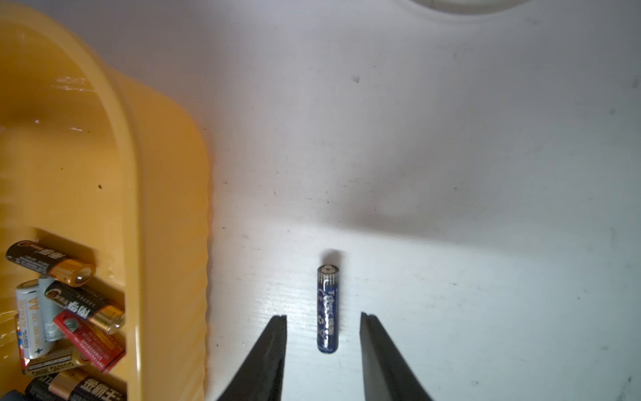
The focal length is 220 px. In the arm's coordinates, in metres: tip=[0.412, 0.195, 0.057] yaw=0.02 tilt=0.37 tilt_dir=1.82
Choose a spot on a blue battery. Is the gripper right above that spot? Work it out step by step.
Blue battery: at (327, 309)
Spot straight below the gripper: (326, 287)
Error right in the picture: about 0.000 m
Error up in the picture: about -0.013 m
Picture right, in the arm's axes = (cos(yaw), sin(yaw)) = (cos(0.02), sin(0.02)) = (1.000, 0.020)
Picture up, in the arm's axes = (-sin(yaw), cos(yaw)) = (-0.020, 1.000)
Move = error right * picture right + error up * picture up = 0.000 * (1.000, 0.020) + (-0.013) * (-0.020, 1.000) = (0.000, -0.013) m
New position = tip + move = (0.412, 0.195) + (0.000, -0.013) = (0.412, 0.182) m
Distance to move = sqrt(0.000^2 + (-0.013)^2) = 0.013 m
Lined up (within 0.02 m)? 0.013 < 0.02, so yes
